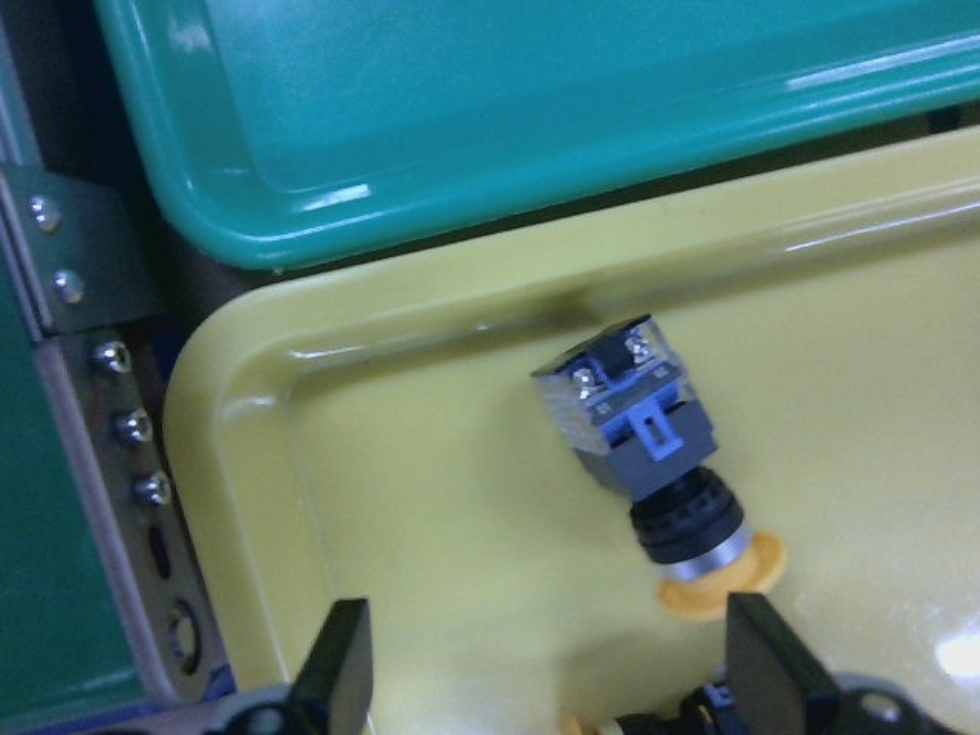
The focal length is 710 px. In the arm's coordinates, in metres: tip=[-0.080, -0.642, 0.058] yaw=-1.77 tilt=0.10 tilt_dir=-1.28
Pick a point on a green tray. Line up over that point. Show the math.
Green tray: at (311, 133)
Where the gripper would land: (516, 543)
Gap right in the image ≈ -0.057 m
Gap up in the image ≈ 0.121 m
Image right, in the arm's axes = (cos(yaw), sin(yaw)) = (cos(-1.77), sin(-1.77)) = (-0.198, -0.980)
Image up, in the arm's axes = (-sin(yaw), cos(yaw)) = (0.980, -0.198)
Move = gap right * image right + gap up * image up = -0.057 * (-0.198, -0.980) + 0.121 * (0.980, -0.198) = (0.130, 0.032) m
Goal = tip + move = (-0.080, -0.642) + (0.130, 0.032) = (0.050, -0.610) m
Length of the move = sqrt(0.130^2 + 0.032^2) = 0.134 m
Lined up to begin with (within 0.02 m)? 0.134 >= 0.02, so no
